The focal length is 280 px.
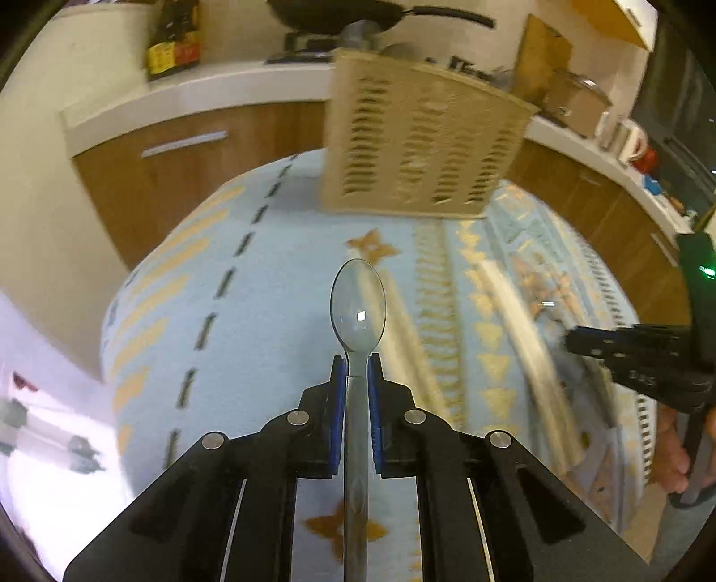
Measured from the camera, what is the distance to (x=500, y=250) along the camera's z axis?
0.845 feet

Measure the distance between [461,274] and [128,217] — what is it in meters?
0.55

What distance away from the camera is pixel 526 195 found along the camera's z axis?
363mm

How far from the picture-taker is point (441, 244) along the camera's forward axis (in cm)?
24.6

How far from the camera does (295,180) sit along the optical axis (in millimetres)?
273

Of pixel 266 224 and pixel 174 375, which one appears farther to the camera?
pixel 266 224

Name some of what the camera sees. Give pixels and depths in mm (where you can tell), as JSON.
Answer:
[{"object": "beige slotted utensil basket", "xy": [421, 143], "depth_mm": 197}, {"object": "white counter", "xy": [215, 90], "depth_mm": 252}, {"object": "clear plastic spoon", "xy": [358, 305]}]

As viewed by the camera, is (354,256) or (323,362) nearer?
(323,362)

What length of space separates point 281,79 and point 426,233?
0.28 meters

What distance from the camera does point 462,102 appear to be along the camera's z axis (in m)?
0.17

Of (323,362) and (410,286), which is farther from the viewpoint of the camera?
(410,286)

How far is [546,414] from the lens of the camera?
0.515 feet

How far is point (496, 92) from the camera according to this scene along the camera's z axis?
6.15 inches

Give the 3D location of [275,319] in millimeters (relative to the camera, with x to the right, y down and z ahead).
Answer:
(-54, 15, 175)

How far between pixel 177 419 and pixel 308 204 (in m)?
0.21

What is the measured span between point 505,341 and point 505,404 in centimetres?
5.3

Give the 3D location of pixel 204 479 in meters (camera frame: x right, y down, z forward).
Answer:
(-0.039, 0.046, 0.050)

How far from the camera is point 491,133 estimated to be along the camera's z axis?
0.19m
